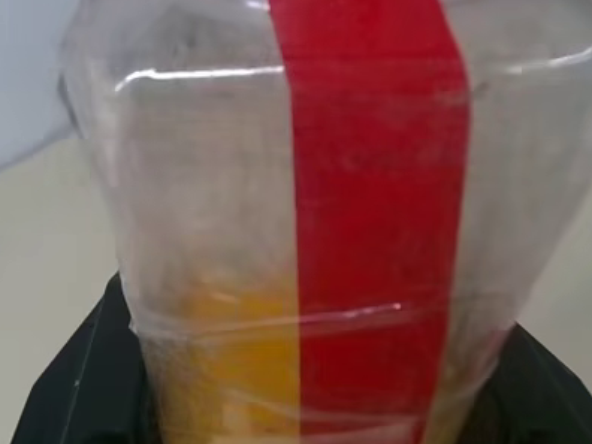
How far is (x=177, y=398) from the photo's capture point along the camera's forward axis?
0.063m

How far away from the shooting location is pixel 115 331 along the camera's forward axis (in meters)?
0.066

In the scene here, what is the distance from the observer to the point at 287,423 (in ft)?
0.200

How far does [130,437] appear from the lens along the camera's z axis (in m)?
0.057

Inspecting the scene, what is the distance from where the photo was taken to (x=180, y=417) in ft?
0.210
